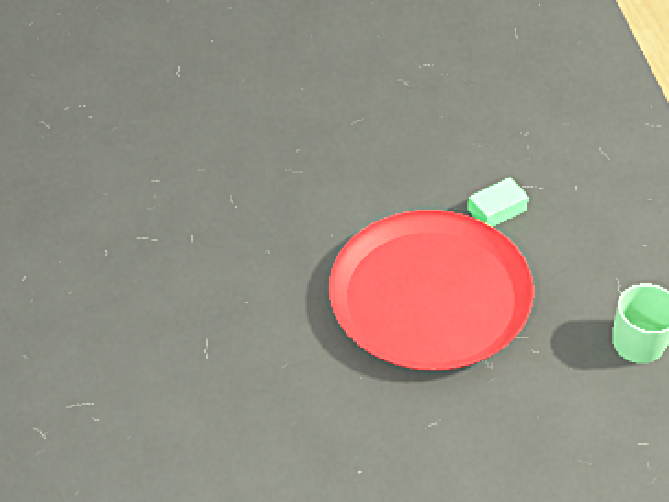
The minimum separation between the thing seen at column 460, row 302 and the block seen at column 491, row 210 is 0.7 centimeters.
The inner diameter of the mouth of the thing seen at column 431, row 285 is 16.0 centimeters.
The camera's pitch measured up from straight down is 41°.
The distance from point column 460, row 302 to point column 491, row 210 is 9.3 centimeters.
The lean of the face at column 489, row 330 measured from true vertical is 89°.
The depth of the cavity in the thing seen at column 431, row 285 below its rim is 1.2 centimeters.
